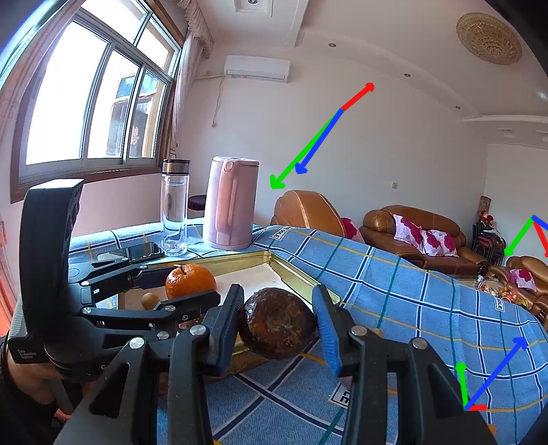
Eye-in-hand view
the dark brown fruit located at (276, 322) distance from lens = 9.4 cm
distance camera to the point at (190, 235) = 55.5 cm
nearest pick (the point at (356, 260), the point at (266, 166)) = the point at (356, 260)
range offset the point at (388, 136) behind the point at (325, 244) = 186.0 cm
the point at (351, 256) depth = 46.8 cm
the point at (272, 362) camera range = 21.7 cm
